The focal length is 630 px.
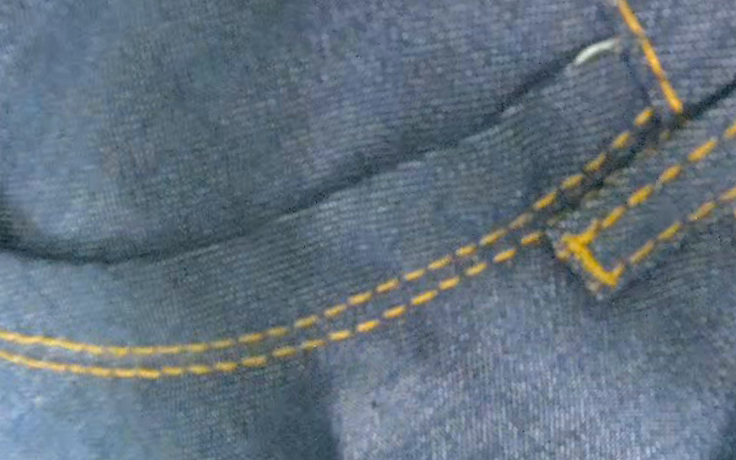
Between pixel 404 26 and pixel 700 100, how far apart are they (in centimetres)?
3.9

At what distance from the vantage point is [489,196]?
85 millimetres

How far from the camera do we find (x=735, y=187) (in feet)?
0.239

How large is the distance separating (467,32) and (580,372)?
0.153 feet

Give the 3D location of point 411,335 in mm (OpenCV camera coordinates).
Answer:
(7, 14, 94)

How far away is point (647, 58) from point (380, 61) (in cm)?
3.4

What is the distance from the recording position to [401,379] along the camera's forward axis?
97 mm

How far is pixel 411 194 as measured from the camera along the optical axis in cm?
8.7

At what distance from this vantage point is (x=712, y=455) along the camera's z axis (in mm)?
85

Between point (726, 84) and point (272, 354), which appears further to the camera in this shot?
point (272, 354)

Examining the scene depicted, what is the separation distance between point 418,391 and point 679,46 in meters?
0.058

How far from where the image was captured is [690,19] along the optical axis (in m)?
0.069

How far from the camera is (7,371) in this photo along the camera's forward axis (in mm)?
115

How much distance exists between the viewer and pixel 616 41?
74mm

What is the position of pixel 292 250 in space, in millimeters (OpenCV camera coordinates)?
(-10, 2, 96)

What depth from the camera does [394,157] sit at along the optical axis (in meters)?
0.087

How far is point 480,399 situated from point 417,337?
0.012 meters

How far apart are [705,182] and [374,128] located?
0.144ft

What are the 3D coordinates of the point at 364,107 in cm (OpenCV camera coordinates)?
(0.0, -1.5, 8.5)

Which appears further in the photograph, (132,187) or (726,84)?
(132,187)
